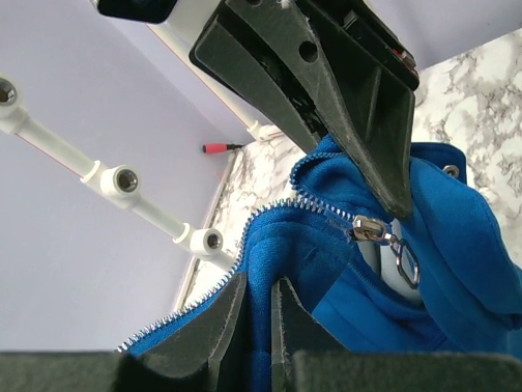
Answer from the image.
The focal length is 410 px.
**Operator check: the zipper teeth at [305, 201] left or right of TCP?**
right

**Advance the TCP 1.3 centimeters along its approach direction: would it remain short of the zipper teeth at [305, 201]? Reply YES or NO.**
YES

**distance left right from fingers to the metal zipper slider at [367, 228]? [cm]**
4.2 centimeters right

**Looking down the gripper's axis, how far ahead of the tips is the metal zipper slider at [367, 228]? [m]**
about 0.024 meters

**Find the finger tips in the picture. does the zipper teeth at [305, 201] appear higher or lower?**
higher

